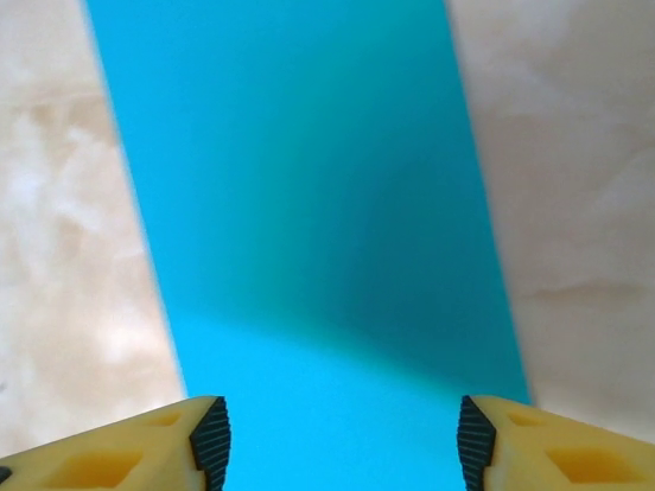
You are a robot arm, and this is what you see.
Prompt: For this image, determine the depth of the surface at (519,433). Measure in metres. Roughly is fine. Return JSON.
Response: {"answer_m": 0.07}

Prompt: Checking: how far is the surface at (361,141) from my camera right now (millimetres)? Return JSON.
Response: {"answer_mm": 113}

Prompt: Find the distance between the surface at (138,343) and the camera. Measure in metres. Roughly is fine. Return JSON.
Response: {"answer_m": 0.15}

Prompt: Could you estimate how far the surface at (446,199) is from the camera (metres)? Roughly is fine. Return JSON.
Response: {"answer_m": 0.11}

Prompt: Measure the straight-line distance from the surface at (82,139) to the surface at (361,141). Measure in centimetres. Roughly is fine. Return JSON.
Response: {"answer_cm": 9}

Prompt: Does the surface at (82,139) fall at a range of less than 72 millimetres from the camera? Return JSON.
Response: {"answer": false}

